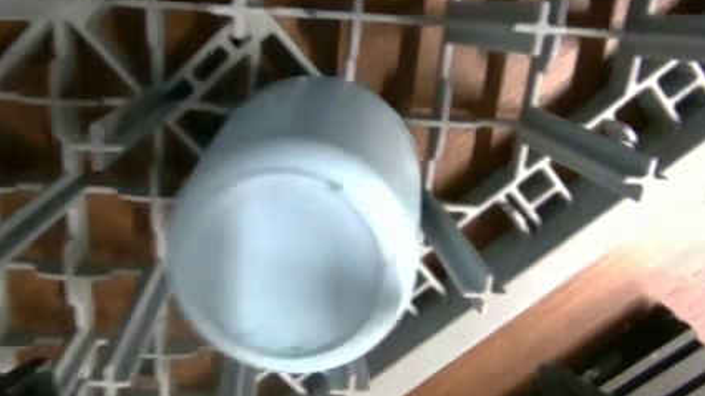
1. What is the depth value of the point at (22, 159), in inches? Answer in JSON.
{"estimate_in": 8.5}
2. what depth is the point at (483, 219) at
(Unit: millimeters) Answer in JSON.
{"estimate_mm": 254}
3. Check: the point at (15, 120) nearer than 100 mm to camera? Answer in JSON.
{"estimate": false}
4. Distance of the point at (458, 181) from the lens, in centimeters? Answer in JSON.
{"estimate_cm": 24.6}
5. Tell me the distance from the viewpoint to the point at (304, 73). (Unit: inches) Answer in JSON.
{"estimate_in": 8.4}
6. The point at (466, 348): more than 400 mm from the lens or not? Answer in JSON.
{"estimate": false}
